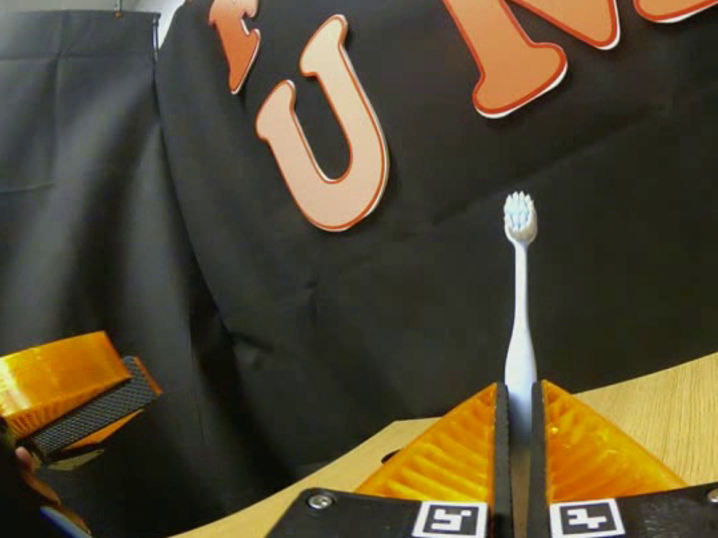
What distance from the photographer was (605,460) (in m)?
0.086

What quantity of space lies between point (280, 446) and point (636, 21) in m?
0.991

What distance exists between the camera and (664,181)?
0.314 meters

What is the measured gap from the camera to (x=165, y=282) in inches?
33.01

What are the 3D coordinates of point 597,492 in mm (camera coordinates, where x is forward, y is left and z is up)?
(75, -46, -61)

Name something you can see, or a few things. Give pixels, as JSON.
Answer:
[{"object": "slim white plastic toothbrush", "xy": [520, 309]}]

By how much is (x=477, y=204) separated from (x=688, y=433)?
1.152ft

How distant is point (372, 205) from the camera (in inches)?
23.18

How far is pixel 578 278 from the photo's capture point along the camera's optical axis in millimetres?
412

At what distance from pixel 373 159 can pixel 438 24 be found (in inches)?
8.56

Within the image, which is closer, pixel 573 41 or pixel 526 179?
pixel 573 41

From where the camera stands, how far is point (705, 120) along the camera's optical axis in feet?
0.866

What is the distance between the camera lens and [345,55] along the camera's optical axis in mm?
544

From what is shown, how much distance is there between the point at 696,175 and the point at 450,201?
0.280 metres

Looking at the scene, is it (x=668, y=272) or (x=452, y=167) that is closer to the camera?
(x=668, y=272)

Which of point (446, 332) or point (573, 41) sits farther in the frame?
point (446, 332)

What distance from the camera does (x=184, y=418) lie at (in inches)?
31.39

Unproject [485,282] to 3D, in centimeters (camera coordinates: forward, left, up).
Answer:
(49.8, -15.0, -2.1)
